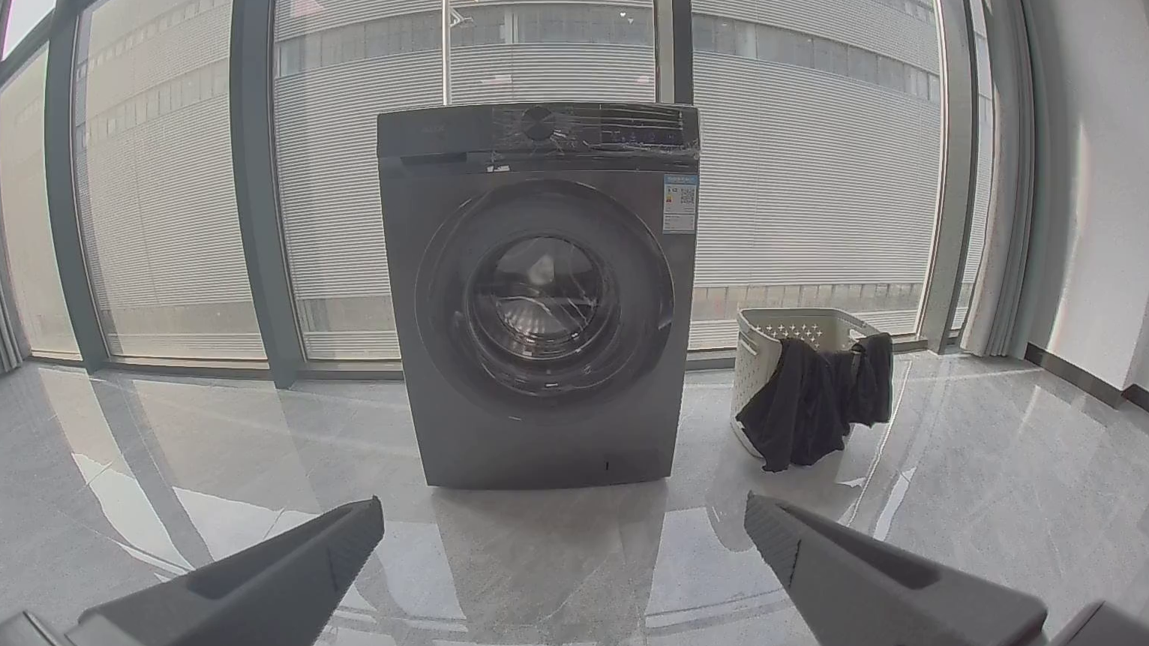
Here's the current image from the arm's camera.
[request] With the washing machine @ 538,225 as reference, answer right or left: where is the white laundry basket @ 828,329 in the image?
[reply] Right.
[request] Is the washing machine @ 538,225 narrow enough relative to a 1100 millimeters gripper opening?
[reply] Yes.
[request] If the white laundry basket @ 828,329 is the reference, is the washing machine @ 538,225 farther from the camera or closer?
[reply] Closer.
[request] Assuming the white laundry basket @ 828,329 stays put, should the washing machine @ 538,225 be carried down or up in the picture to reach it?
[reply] Down.
